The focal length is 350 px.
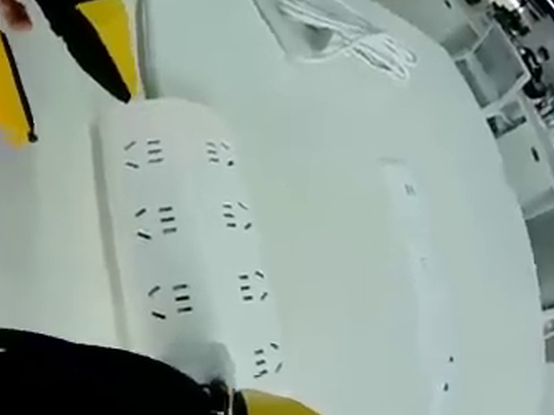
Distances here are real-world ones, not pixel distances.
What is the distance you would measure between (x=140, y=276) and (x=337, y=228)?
0.181 m

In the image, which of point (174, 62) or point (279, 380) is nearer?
point (279, 380)

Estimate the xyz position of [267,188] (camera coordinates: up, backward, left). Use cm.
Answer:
(1.5, -27.5, 0.7)

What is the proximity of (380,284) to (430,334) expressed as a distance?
9.7cm

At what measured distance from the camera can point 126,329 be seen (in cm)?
17.9

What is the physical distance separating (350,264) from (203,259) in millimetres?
151

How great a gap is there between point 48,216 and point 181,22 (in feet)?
0.766

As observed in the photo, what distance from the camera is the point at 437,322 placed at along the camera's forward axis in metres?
0.346

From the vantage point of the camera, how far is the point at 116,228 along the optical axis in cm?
18.5

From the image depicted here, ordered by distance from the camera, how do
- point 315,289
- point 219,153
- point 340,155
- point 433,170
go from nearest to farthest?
point 219,153, point 315,289, point 340,155, point 433,170

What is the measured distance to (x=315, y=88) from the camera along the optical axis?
1.202 feet

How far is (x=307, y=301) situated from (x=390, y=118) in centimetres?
28.6

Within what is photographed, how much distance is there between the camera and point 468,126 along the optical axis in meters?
0.641

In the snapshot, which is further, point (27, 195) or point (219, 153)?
point (219, 153)

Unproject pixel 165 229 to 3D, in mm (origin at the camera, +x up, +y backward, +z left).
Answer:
(-12, -184, 61)

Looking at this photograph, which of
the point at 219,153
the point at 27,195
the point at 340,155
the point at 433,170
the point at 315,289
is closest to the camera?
the point at 27,195

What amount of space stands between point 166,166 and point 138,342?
0.336ft

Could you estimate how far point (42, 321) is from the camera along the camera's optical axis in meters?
0.154

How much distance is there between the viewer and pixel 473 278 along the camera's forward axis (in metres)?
0.429

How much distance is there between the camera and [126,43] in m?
0.114

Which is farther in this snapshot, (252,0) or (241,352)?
(252,0)

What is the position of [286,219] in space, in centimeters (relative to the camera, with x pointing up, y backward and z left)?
(-0.9, -27.3, -0.7)

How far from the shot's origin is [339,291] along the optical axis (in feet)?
0.912
